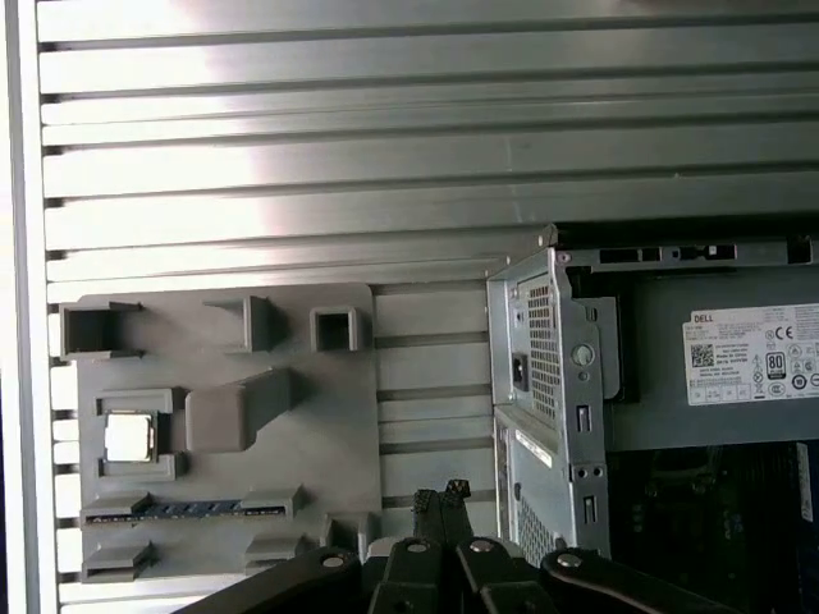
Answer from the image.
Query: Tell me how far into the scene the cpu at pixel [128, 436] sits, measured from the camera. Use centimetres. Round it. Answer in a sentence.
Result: From the viewpoint of this photo, the cpu at pixel [128, 436] is 36 cm away.
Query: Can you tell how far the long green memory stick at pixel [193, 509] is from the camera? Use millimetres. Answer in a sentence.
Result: The depth of the long green memory stick at pixel [193, 509] is 356 mm.
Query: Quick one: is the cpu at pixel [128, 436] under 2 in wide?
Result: Yes
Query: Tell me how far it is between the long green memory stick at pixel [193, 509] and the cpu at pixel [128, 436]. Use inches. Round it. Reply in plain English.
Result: Straight-line distance, the long green memory stick at pixel [193, 509] to the cpu at pixel [128, 436]: 3 in.
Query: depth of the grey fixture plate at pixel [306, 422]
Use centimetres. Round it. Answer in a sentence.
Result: The grey fixture plate at pixel [306, 422] lies at roughly 37 cm from the camera.
